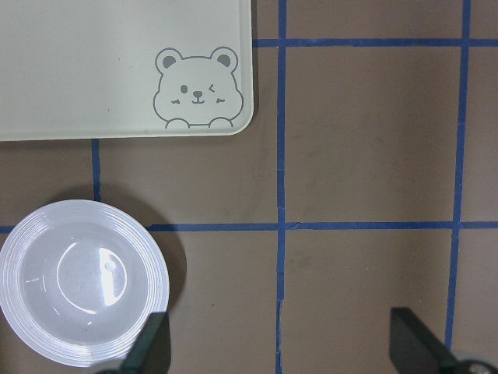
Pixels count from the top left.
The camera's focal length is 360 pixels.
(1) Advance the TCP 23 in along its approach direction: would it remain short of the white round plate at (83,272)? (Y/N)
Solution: N
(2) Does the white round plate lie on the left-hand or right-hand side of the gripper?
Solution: left
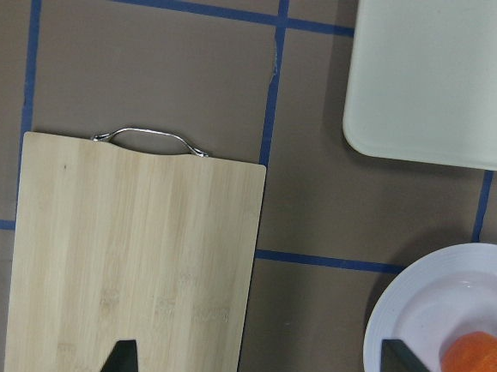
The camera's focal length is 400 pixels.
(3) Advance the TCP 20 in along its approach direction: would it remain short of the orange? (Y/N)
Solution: N
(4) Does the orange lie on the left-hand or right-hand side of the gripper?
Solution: right
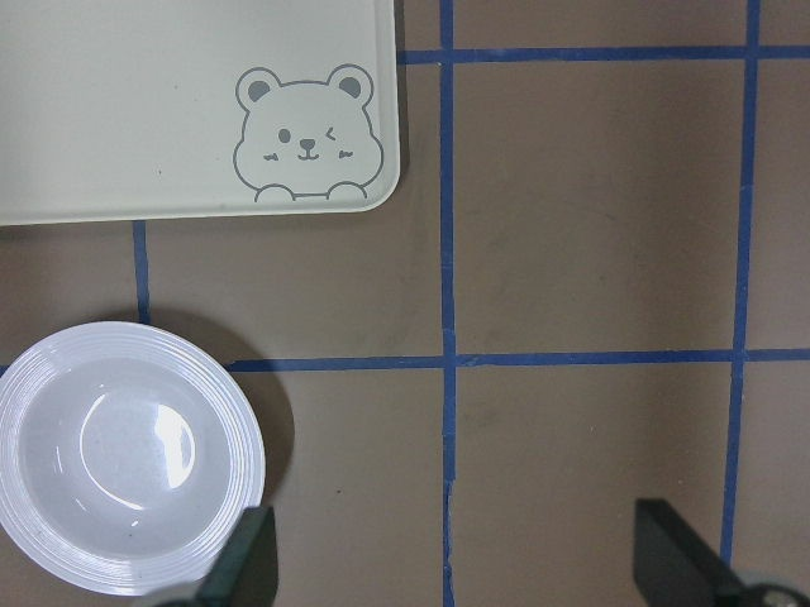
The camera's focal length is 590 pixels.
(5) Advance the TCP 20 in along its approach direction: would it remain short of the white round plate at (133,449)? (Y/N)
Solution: N
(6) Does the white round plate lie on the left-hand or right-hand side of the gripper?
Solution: left
